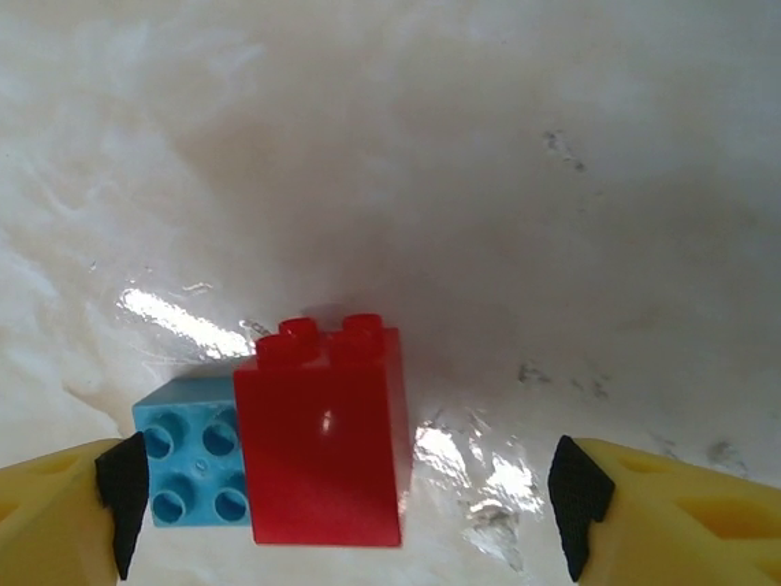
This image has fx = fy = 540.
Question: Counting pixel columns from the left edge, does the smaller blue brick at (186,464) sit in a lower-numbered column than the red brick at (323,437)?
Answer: yes

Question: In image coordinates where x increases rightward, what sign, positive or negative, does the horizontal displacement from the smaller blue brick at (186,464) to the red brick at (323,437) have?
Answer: positive

